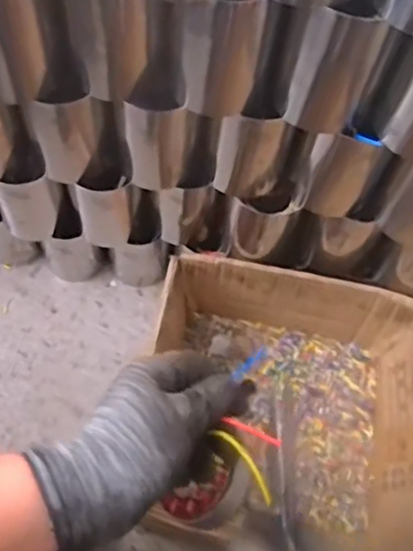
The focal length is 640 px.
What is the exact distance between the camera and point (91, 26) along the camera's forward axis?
0.488 metres

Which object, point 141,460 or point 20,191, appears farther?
point 20,191

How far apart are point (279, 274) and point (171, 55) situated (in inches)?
12.87

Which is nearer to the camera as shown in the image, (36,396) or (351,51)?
(351,51)

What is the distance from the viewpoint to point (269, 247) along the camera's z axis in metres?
0.747

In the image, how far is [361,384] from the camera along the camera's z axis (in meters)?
0.841

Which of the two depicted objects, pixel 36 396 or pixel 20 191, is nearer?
pixel 20 191

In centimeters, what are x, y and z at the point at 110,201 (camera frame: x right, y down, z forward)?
(-10.7, -8.2, 69.8)

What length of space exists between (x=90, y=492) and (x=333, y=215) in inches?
16.09

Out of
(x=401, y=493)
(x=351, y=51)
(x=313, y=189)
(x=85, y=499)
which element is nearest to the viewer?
(x=85, y=499)

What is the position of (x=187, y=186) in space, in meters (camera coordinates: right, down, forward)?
(-0.021, -0.095, 0.676)

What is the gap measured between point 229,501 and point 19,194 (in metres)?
0.366

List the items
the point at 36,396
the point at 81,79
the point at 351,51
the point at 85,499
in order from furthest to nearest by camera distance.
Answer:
the point at 36,396 → the point at 81,79 → the point at 351,51 → the point at 85,499

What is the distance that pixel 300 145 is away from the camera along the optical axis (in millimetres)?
610

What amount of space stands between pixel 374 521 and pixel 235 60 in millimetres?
534

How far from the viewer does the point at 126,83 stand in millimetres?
548

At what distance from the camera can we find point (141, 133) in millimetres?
603

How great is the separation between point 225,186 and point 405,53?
24.6 cm

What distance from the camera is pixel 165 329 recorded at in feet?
2.377

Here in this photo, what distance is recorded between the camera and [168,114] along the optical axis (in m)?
0.574

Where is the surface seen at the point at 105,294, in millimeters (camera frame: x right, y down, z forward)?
(-140, 26, 877)

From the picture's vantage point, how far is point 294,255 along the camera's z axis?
0.776 metres

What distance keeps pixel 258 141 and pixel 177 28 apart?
148mm
